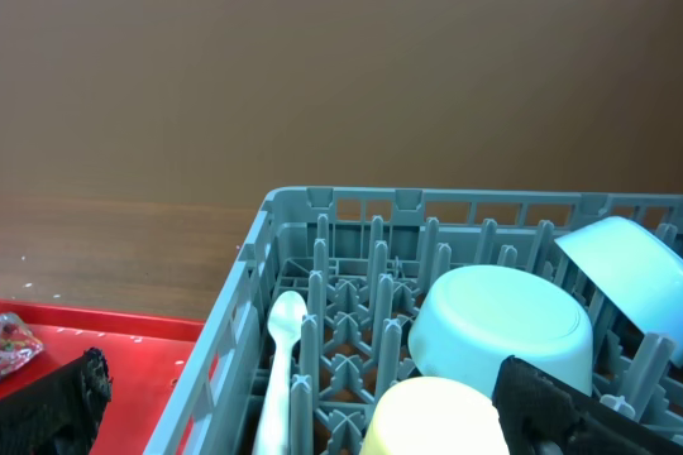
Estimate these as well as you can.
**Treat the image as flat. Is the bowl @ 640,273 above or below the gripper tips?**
The bowl @ 640,273 appears above the gripper tips in the image.

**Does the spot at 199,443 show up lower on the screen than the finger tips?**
Yes.

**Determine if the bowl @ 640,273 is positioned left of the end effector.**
No

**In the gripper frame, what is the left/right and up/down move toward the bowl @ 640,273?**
Move the gripper 23 cm right and 7 cm down.

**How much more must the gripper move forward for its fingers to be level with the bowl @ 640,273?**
17 cm ahead.

